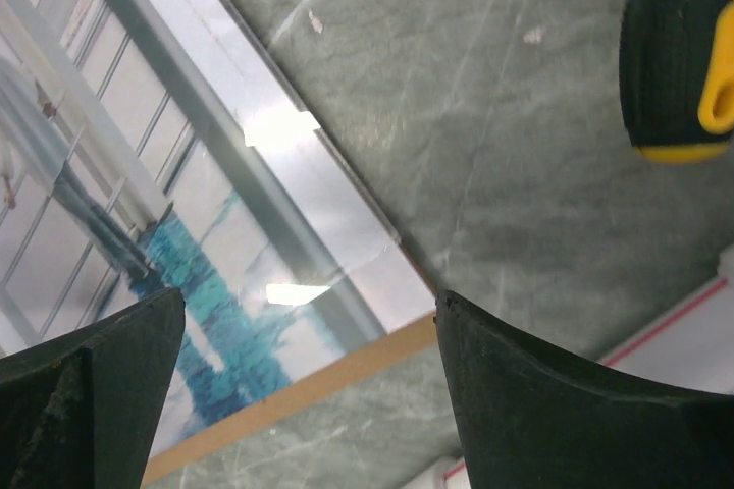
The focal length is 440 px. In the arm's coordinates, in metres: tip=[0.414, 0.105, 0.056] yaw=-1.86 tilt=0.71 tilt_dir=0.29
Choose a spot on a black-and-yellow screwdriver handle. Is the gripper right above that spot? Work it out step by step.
Black-and-yellow screwdriver handle: pixel (684, 36)
Going straight down, the gripper lands at: (354, 261)
Error right in the picture ≈ 0.093 m
Error up in the picture ≈ 0.078 m
Picture right, in the arm's axes = (cos(yaw), sin(yaw)) = (cos(-1.86), sin(-1.86)) = (-0.285, -0.958)
Picture up, in the arm's axes = (-sin(yaw), cos(yaw)) = (0.958, -0.285)
Move = error right * picture right + error up * picture up = 0.093 * (-0.285, -0.958) + 0.078 * (0.958, -0.285) = (0.048, -0.111) m
New position = tip + move = (0.414, 0.105) + (0.048, -0.111) = (0.462, -0.006) m
Distance to move = sqrt(0.048^2 + (-0.111)^2) = 0.121 m
Lined up (within 0.02 m)? 0.121 >= 0.02, so no
